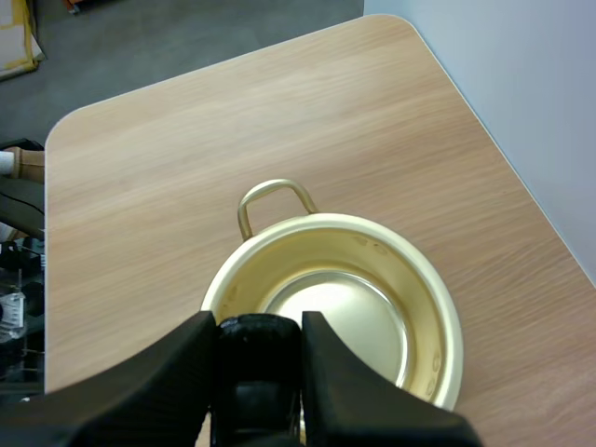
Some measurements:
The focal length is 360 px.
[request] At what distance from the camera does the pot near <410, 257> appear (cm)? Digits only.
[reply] 23.9
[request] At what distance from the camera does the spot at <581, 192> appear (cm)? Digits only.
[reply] 26.2
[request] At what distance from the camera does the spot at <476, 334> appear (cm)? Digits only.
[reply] 27.7
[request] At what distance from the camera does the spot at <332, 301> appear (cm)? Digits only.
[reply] 29.5
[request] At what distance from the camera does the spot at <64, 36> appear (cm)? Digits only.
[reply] 159.1
